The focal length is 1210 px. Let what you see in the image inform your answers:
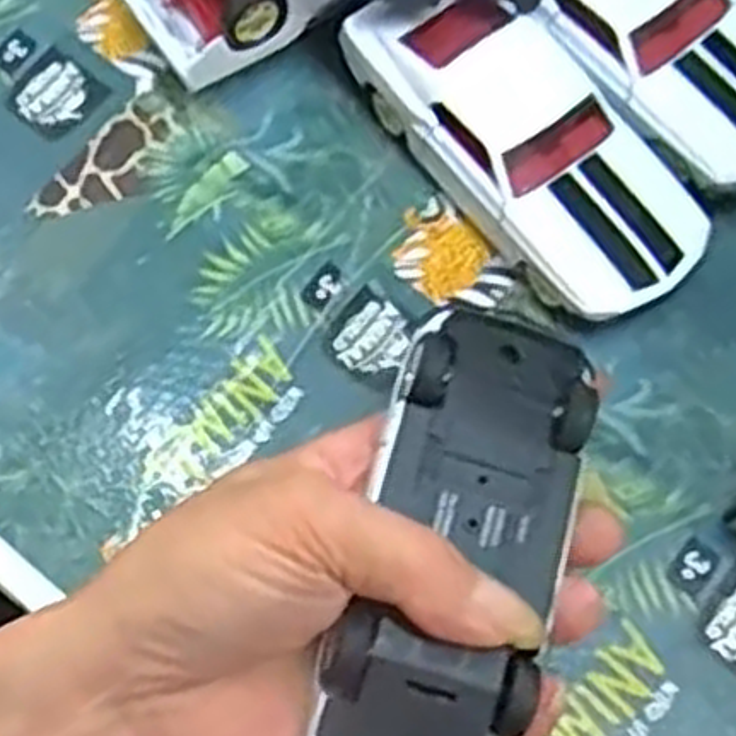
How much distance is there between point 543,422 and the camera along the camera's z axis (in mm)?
325

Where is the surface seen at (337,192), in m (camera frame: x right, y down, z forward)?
(-0.011, -0.057, 0.403)

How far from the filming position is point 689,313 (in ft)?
1.291

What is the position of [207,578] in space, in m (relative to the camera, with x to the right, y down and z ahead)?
(-0.037, 0.048, 0.272)

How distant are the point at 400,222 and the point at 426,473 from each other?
0.113m

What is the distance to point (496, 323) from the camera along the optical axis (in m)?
0.334

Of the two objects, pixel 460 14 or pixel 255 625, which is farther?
pixel 460 14

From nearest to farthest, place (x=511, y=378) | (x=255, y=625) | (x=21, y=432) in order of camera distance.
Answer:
(x=255, y=625) < (x=511, y=378) < (x=21, y=432)

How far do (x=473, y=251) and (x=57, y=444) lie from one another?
0.146m

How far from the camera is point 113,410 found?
1.228 ft

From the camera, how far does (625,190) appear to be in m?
0.383

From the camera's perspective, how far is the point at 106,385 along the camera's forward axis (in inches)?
14.84

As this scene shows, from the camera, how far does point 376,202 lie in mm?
401

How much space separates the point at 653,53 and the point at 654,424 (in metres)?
0.116

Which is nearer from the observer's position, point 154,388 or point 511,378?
point 511,378

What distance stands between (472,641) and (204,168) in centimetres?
19.1

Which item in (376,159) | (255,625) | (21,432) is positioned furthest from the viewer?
(376,159)

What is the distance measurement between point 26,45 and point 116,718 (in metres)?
0.244

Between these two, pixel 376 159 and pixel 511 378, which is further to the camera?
pixel 376 159

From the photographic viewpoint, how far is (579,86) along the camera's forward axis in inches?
14.92

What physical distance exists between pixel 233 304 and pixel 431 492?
0.358 feet

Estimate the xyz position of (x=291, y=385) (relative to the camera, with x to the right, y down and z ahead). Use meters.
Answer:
(-0.024, 0.005, 0.379)

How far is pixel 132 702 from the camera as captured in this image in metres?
0.280
